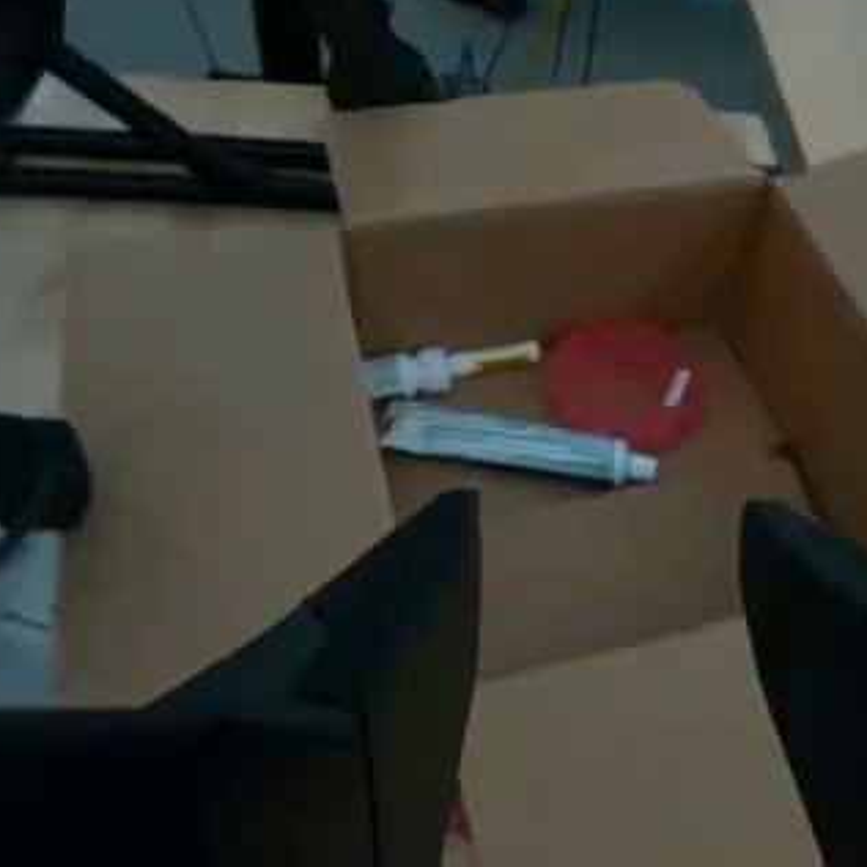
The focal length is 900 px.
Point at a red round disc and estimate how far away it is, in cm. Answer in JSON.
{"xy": [626, 388], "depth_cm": 68.5}
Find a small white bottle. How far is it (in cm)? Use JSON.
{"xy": [407, 374], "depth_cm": 67.5}
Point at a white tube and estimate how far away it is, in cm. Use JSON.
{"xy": [426, 429], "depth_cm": 65.3}
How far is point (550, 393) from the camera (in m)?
0.68
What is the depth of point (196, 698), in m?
0.06
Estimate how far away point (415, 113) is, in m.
0.66
